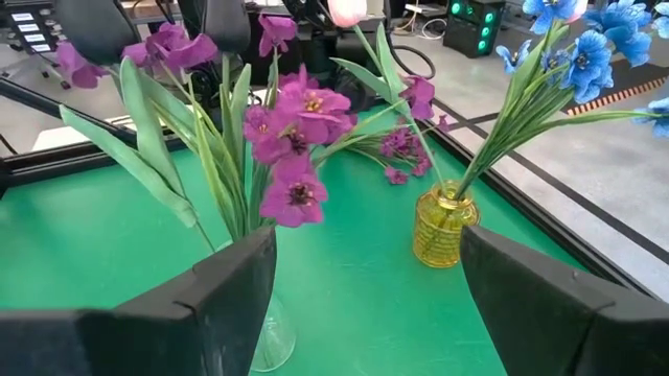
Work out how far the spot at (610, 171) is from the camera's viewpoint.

184.9 centimeters

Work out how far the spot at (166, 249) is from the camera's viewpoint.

44.8 centimeters

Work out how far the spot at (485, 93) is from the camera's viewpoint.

257.5 centimeters

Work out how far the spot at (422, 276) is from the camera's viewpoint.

40.9 centimeters

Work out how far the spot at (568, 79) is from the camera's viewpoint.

24.3 centimeters

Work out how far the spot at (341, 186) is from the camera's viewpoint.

53.9 centimeters

